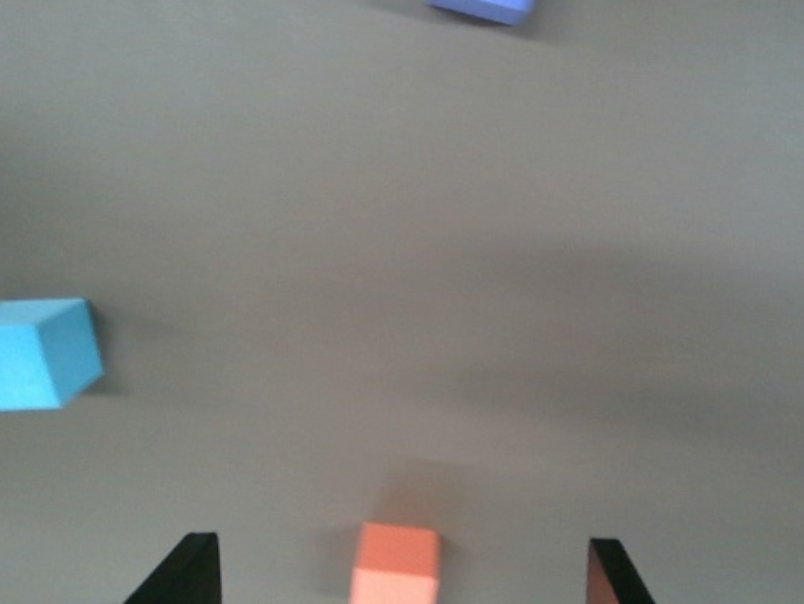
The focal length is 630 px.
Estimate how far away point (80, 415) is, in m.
0.487
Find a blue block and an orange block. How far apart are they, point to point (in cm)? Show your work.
Blue block: at (23, 355), depth ≈ 41.0 cm
Orange block: at (393, 590), depth ≈ 47.2 cm
Gap across the image ≈ 30.0 cm
Depth gap = 47.2 − 41.0 = 6.2 cm
Straight-line distance = √(gap across the image² + depth gap²) = √(30.0² + 6.2²) = 30.6 cm
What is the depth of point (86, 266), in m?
0.449
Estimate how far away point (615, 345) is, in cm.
47.3
